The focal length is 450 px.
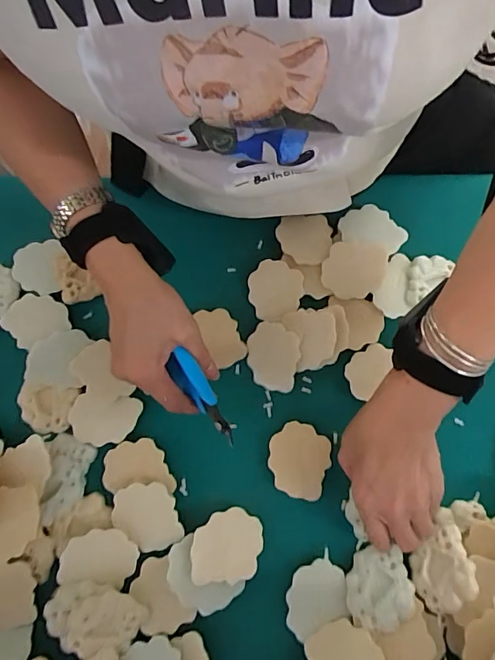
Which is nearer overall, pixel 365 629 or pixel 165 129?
pixel 165 129

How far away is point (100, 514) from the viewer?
44.5 centimetres

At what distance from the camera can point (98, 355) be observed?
0.46 m

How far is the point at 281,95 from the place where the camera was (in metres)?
0.20

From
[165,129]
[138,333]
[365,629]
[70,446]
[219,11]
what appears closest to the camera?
[219,11]

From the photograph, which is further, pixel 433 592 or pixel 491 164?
pixel 491 164

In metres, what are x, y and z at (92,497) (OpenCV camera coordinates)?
(-0.141, 0.152, 0.445)

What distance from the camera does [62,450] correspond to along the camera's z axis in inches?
17.81

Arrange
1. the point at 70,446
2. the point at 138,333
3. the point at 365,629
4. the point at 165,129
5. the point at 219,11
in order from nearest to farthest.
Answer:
1. the point at 219,11
2. the point at 165,129
3. the point at 138,333
4. the point at 365,629
5. the point at 70,446

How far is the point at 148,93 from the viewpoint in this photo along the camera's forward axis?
205mm

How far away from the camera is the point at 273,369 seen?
0.44 m

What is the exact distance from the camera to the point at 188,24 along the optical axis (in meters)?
0.18

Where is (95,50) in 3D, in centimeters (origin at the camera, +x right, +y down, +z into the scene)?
(-6.6, -12.2, 19.1)

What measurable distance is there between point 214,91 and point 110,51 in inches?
1.84

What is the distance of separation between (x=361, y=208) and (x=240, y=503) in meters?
0.31

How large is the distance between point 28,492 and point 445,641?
37.3 cm

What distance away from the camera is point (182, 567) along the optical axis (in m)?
0.41

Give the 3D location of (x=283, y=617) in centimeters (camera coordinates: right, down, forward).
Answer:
(3.3, 24.7, 41.6)

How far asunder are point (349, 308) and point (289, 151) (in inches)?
8.28

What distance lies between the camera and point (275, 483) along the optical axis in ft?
1.41

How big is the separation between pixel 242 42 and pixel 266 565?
1.337 feet

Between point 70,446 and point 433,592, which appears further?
point 70,446

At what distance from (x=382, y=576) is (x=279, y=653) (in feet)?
0.36
